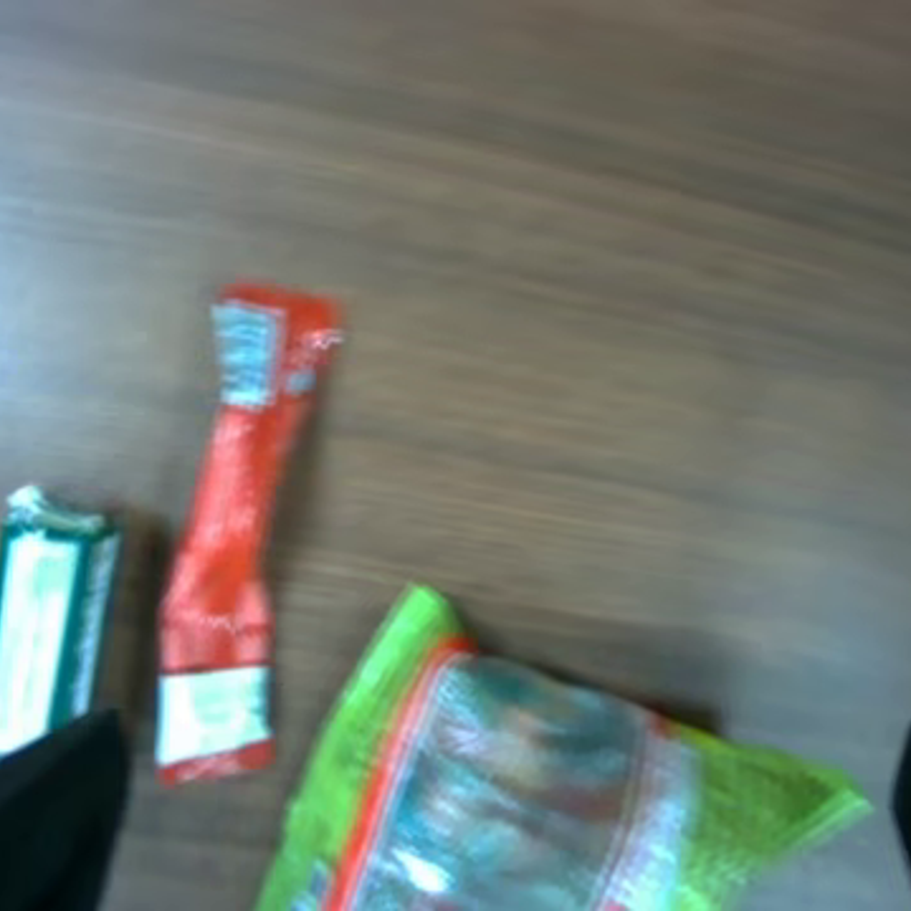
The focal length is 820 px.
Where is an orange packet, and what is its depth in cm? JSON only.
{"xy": [274, 320], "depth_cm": 24.5}
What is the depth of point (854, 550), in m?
0.286
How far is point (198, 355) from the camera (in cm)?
25.4
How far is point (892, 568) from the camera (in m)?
0.288
